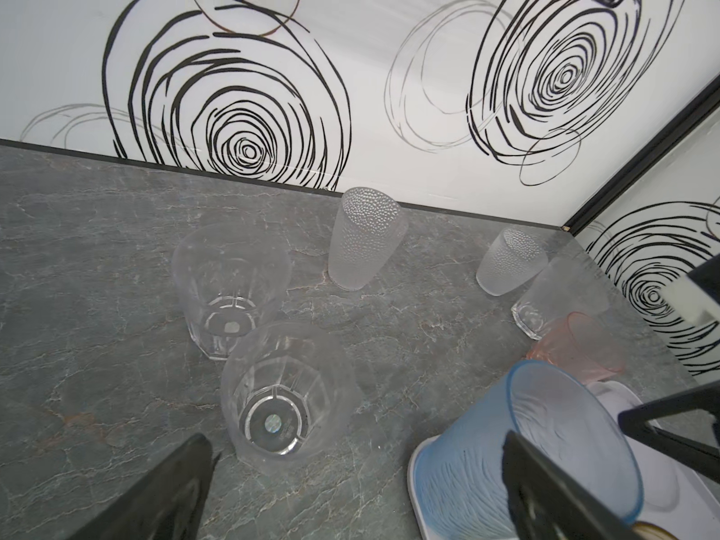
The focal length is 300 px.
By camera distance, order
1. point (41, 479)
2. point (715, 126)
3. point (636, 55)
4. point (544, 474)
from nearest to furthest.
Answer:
point (544, 474), point (41, 479), point (636, 55), point (715, 126)

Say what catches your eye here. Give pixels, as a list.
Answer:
- clear glass (283, 397)

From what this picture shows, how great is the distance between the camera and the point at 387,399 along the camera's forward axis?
0.302 metres

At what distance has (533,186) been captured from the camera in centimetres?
64.3

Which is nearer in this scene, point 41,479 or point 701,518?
point 41,479

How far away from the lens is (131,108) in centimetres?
37.7

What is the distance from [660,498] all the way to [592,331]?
0.180 m

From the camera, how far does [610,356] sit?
360mm

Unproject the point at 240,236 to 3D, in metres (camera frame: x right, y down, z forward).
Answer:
(-0.143, -0.036, 0.361)

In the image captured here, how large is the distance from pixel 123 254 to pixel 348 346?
242 mm

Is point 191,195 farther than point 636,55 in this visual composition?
No

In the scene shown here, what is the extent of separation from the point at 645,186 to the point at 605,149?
13.1cm

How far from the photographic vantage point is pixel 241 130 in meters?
0.428

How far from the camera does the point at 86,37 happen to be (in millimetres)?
326

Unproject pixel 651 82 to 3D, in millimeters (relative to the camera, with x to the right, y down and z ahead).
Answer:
(503, -302, 529)

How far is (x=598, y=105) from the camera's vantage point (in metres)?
0.540

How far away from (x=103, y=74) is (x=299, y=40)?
9.04 inches

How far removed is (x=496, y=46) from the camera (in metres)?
0.432
